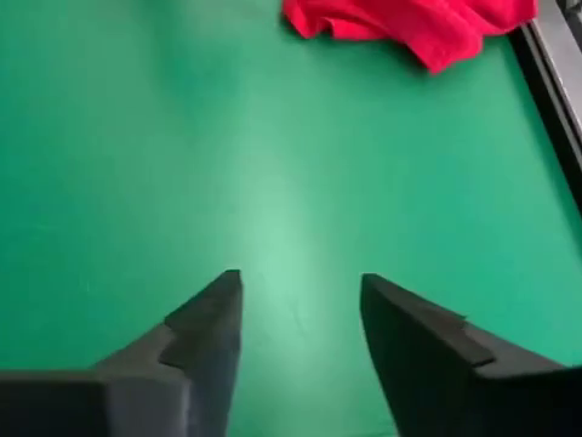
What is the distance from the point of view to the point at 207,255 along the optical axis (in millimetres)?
287

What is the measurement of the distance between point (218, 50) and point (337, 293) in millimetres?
229

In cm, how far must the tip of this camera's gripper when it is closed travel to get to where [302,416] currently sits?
19.4

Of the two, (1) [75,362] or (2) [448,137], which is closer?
(1) [75,362]

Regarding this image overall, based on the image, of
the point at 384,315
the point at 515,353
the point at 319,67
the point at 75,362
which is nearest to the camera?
the point at 515,353

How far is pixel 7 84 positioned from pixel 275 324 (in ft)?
0.92

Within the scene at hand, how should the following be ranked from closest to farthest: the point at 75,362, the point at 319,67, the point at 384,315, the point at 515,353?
the point at 515,353, the point at 384,315, the point at 75,362, the point at 319,67

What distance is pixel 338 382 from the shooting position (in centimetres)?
27.9

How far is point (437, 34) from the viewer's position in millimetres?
376

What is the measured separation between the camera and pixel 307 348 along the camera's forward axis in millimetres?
281

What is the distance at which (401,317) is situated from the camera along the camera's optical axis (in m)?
0.08

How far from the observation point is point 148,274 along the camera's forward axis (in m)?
0.28

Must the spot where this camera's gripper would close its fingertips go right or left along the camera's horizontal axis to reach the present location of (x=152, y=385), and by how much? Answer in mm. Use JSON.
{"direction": "left", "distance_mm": 20}

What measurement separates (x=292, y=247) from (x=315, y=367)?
0.288ft

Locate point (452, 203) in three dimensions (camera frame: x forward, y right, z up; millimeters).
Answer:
(338, 135, 13)

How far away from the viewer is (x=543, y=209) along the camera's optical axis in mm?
355

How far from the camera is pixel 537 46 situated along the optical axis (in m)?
0.43

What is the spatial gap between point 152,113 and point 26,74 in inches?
4.18

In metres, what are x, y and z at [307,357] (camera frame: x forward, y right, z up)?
(0.280, 0.011, -0.098)

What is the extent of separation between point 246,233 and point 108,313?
0.11 m

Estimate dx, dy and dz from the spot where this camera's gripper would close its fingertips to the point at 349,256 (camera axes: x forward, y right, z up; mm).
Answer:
(198, 41, -10)

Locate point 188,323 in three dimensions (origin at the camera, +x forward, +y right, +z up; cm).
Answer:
(7.2, -1.9, -2.0)

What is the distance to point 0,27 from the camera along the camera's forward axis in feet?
1.02

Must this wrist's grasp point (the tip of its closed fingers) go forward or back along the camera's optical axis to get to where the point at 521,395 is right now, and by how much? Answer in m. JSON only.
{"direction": "back", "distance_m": 0.058}

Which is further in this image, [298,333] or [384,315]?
[298,333]

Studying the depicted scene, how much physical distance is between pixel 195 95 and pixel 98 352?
0.21 meters
